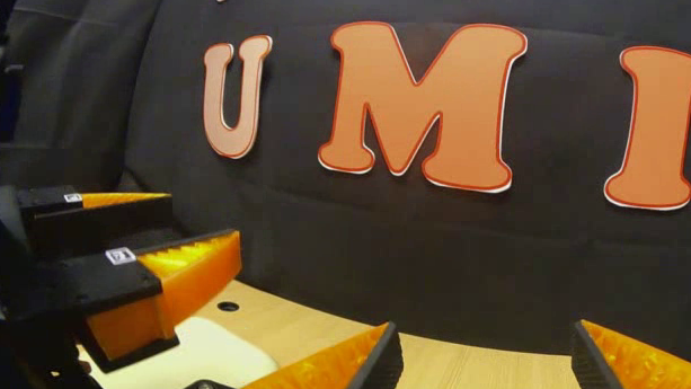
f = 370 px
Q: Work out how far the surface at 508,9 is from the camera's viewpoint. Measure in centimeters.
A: 47.8
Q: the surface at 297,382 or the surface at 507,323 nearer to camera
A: surface at 297,382
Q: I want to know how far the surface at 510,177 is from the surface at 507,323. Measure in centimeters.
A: 31.5
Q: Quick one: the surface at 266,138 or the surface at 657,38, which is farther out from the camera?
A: surface at 266,138
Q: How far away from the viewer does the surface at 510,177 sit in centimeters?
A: 52.1
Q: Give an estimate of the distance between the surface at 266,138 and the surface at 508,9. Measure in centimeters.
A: 55.6
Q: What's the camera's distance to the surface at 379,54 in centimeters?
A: 60.2
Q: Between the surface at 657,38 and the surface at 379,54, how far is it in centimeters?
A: 48.1
